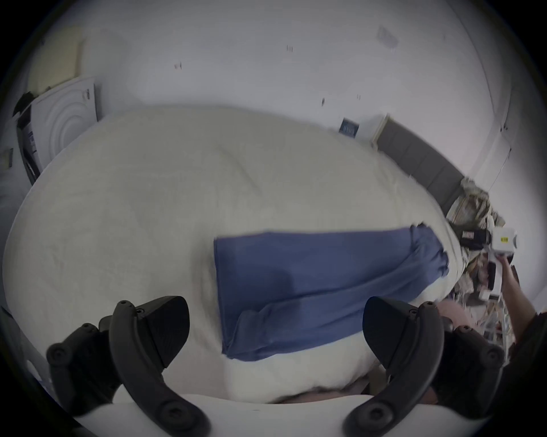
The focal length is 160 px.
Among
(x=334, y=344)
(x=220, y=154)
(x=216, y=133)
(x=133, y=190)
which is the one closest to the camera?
(x=334, y=344)

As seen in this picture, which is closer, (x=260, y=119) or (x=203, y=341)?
(x=203, y=341)

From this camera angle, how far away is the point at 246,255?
0.226 metres

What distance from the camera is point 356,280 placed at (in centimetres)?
25.0

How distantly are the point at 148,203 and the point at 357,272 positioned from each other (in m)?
0.393

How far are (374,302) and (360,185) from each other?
50.2 cm

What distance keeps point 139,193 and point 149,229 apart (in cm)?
9.1

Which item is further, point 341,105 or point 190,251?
point 341,105

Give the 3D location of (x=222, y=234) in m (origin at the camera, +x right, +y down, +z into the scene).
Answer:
(-0.079, 0.024, 0.237)

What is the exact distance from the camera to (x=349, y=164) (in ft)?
1.941

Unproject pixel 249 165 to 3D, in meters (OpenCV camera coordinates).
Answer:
(-0.060, -0.130, 0.373)

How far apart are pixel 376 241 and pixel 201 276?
0.363 metres

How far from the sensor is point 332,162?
53.7 centimetres

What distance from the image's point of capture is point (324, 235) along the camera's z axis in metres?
0.295

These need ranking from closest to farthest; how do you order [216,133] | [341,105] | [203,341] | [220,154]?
[203,341], [220,154], [216,133], [341,105]

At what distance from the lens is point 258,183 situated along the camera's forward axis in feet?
1.099

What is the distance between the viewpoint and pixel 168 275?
17.4 centimetres

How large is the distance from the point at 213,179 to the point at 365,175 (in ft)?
1.828

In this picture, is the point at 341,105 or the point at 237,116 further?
the point at 341,105

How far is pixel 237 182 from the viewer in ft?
1.056

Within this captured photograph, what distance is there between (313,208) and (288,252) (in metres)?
0.128

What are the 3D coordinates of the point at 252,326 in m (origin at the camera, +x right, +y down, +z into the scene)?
(-0.026, 0.128, 0.166)

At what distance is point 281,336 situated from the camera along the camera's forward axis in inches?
6.47
